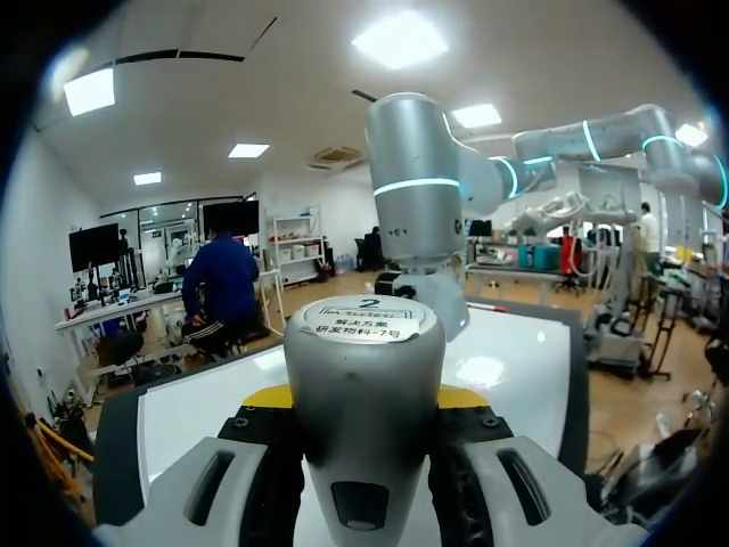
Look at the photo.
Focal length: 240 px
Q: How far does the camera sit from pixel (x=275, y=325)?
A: approximately 281.7 cm
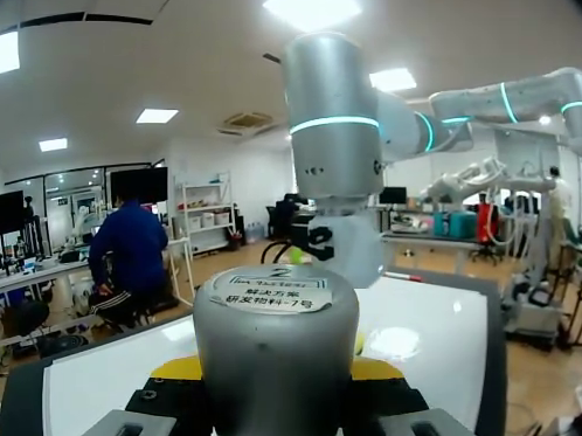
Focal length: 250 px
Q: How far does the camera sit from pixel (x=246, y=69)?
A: approximately 255.8 cm
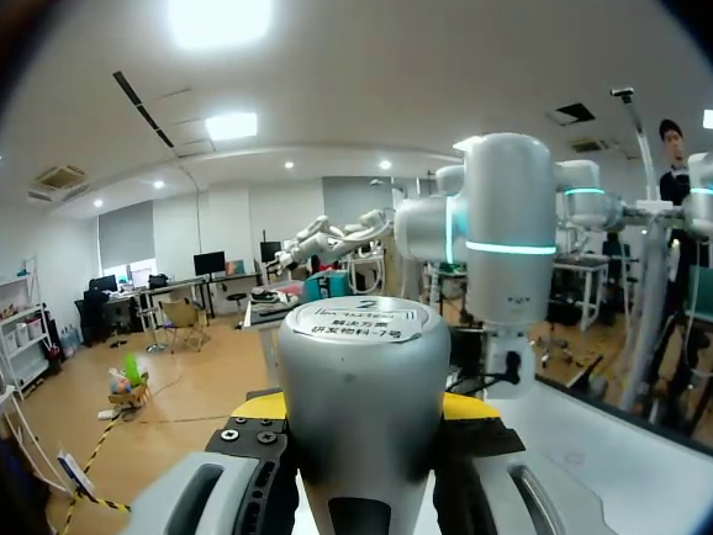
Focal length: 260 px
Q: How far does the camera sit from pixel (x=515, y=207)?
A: approximately 19.5 cm
